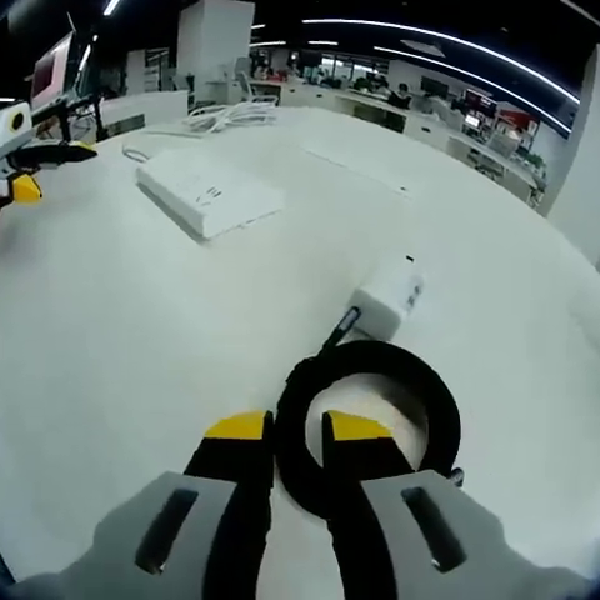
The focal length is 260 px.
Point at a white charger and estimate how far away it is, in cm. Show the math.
Location: (388, 300)
Endpoints: (366, 281), (411, 311)
Size in pixels = √((411 − 366)² + (311 − 281)²) = 54 px
True size ≈ 3.2 cm
Distance from the camera = focal length × true size ÷ size in pixels = 260 × 3.2 ÷ 54 = 15.4 cm
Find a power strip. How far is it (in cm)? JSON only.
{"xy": [210, 190], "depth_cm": 22.5}
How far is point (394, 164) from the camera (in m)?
0.473
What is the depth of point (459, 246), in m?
0.285
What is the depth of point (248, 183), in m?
0.246
